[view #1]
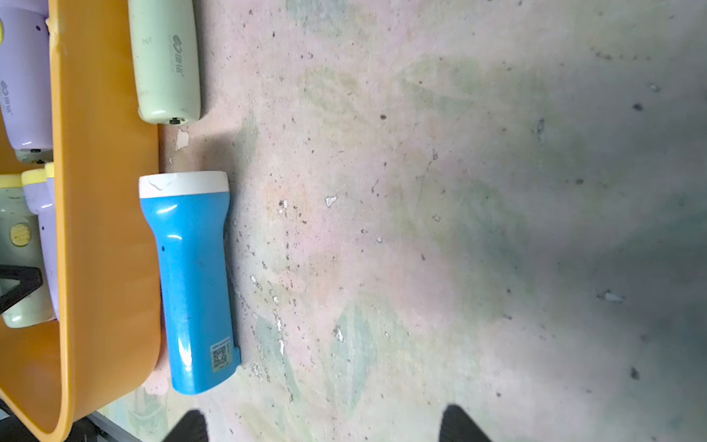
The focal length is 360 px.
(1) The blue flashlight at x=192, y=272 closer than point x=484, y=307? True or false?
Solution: false
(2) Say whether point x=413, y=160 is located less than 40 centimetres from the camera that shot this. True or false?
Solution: true
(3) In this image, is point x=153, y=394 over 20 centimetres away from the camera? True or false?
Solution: true
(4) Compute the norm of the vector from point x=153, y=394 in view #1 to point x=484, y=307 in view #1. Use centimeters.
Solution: 26.4 centimetres
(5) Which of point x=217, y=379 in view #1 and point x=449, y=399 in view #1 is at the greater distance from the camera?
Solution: point x=217, y=379 in view #1
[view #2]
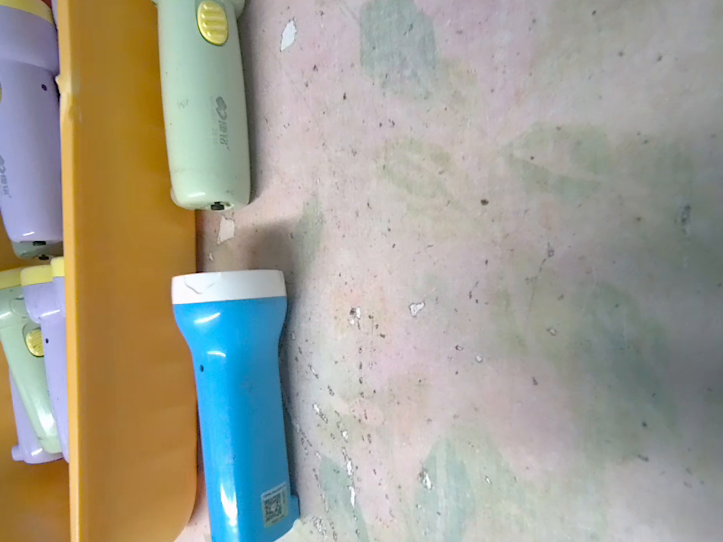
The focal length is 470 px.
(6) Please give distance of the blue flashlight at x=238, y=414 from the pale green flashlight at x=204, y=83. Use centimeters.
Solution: 13.9 centimetres
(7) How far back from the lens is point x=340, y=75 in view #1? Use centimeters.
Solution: 17.5 centimetres
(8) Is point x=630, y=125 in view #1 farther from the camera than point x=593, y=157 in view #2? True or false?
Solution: false
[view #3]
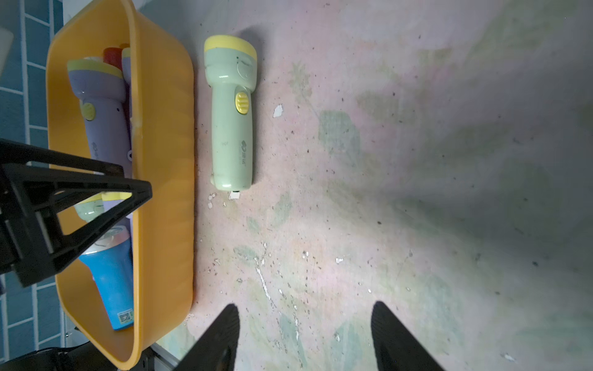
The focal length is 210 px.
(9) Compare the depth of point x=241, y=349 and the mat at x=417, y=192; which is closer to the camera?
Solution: the mat at x=417, y=192
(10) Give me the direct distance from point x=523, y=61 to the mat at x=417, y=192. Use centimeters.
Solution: 8.8 centimetres
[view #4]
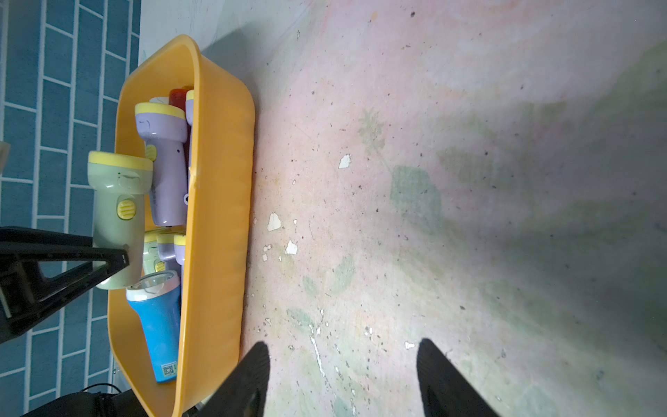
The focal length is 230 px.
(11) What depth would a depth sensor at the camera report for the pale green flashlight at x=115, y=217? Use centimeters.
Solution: 22.0 centimetres
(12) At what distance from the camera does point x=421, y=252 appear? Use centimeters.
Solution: 16.0 centimetres
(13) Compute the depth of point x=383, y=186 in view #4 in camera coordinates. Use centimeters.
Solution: 17.8 centimetres
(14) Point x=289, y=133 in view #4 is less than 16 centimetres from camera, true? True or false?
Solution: false
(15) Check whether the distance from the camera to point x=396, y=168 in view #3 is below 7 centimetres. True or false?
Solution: false
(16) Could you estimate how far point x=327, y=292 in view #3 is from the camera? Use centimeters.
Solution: 18.2 centimetres
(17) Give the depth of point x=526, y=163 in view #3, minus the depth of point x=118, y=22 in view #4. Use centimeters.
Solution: -40.3 centimetres
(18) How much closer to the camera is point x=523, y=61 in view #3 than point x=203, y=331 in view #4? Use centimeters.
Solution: 9.9 centimetres
